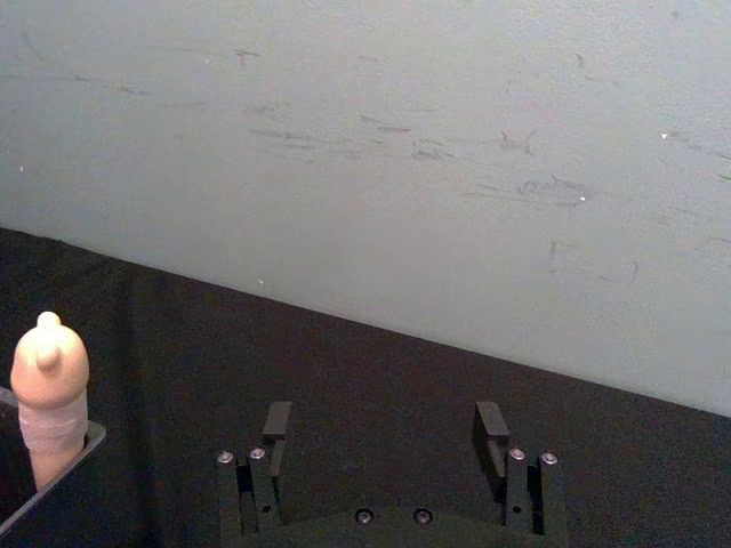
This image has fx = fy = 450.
Farther one, pixel x=207, y=255 or pixel x=207, y=120?
Options: pixel x=207, y=255 | pixel x=207, y=120
Answer: pixel x=207, y=255
Tell me by how much pixel x=145, y=17 is farther from the camera than pixel x=51, y=404.
Options: 12.6 cm | 25.4 cm | 3.1 cm | 6.2 cm
Answer: 25.4 cm
Let me check the distance from pixel x=145, y=17 to pixel x=454, y=378.
Options: 39.2 cm | 68.1 cm | 22.6 cm | 13.0 cm
Answer: 39.2 cm
Find the distance between pixel x=63, y=464 and the camera.
Options: 42.5 cm | 12.9 cm | 23.4 cm
Answer: 12.9 cm
camera to pixel x=454, y=378 distance pls
Options: 74.0 cm | 147.5 cm | 37.2 cm
Answer: 37.2 cm
What distance separates pixel x=706, y=365 from the camera?
Options: 25.5 cm | 36.1 cm | 18.0 cm | 12.7 cm
Answer: 36.1 cm
